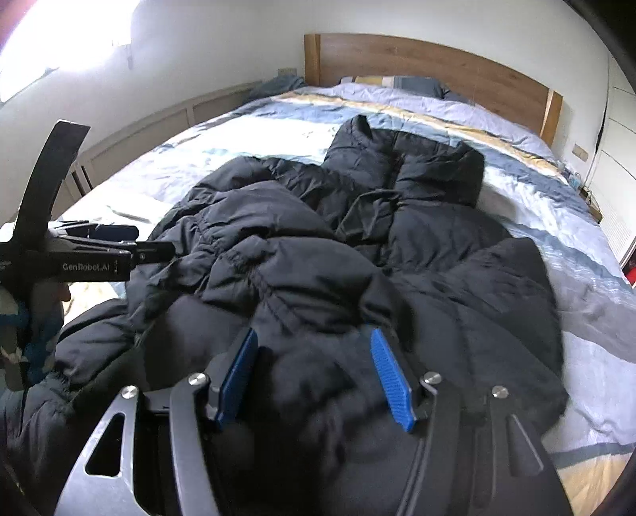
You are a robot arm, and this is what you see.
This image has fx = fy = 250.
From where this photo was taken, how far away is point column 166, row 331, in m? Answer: 0.139 meters
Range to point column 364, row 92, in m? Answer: 1.119 meters
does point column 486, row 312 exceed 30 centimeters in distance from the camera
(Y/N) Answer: N
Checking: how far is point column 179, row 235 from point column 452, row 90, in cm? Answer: 174.2 centimeters
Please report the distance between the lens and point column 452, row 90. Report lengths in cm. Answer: 106.5 centimeters
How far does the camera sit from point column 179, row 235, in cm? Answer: 21.6 centimeters
